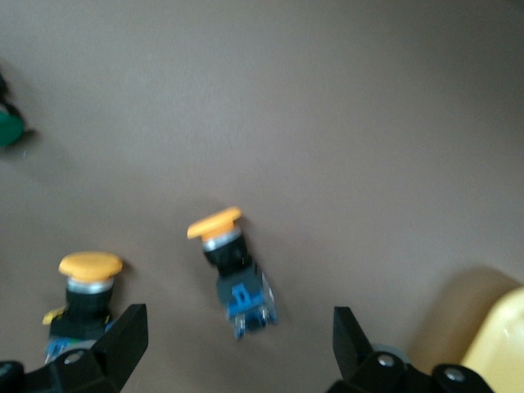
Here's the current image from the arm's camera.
<question>Reading the camera's view from left to right, is the gripper reached before the yellow button at (92,266)?</question>
<answer>no</answer>
<question>If I add a logo on one half, which half keeps it off the yellow button at (92,266), left or right?</question>
<answer>right</answer>
<question>From which side should air be blown at the yellow tray at (495,352) to move it away from the photo's middle, left or right?</question>
<answer>left</answer>
